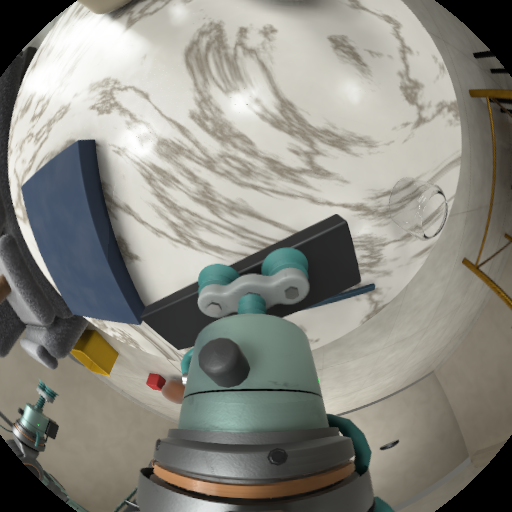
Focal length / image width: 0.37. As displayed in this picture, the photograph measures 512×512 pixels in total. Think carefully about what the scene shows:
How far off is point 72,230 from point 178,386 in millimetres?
1653

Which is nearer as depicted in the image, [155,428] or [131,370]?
[131,370]

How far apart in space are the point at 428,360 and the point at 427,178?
3618 millimetres

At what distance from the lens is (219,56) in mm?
121

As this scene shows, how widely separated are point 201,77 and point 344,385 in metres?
2.529

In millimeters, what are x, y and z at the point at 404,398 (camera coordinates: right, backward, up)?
(3464, -2476, -3324)

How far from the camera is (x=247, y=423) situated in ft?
0.105

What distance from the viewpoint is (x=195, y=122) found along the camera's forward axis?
0.534 ft

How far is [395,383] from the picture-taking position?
207.9 cm

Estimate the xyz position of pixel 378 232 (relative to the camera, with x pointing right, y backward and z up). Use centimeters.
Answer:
(17.7, -23.1, 3.4)

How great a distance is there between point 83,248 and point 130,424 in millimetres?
3656

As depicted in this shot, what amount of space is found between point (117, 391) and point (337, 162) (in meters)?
3.613

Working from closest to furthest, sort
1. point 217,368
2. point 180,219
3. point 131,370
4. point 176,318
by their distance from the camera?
point 217,368, point 176,318, point 180,219, point 131,370

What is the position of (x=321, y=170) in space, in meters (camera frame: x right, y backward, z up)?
(0.076, -0.193, 0.099)

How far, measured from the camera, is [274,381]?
4.3 cm

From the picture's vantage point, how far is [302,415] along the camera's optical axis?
36 mm

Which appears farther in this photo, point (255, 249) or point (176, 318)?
point (255, 249)

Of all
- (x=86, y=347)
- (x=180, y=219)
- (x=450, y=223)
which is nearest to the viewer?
(x=180, y=219)

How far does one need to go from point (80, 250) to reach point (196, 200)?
0.659 feet

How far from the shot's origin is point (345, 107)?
153mm

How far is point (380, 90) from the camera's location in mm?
133

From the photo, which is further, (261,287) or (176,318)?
(176,318)

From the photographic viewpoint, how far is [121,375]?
1572 millimetres
